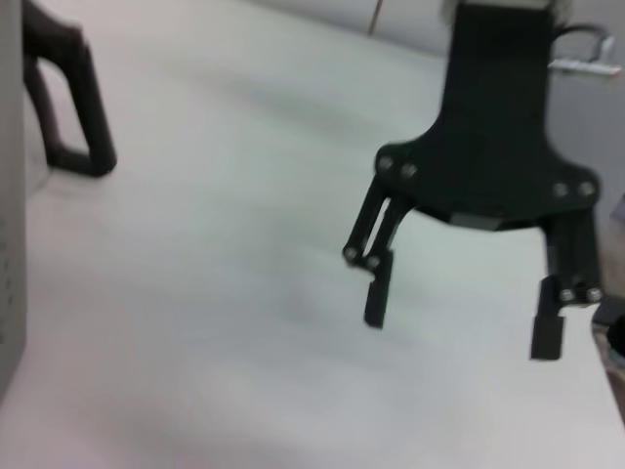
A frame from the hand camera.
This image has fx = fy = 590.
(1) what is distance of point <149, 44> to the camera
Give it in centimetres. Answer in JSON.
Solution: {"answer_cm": 57.2}
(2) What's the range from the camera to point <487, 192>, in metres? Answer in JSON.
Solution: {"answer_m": 0.224}
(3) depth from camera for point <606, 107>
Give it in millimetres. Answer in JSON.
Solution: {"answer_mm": 746}
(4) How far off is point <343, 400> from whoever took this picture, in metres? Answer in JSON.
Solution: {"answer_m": 0.313}
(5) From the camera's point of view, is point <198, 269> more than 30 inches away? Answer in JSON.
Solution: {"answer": false}
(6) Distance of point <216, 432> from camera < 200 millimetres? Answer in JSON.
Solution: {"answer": false}
